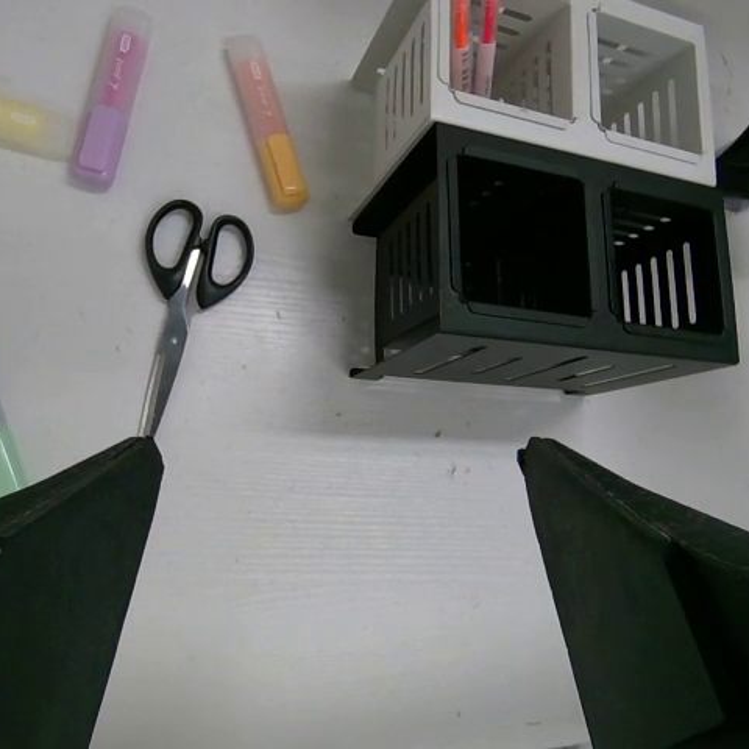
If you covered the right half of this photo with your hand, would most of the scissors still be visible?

yes

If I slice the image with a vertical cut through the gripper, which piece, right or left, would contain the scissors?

left

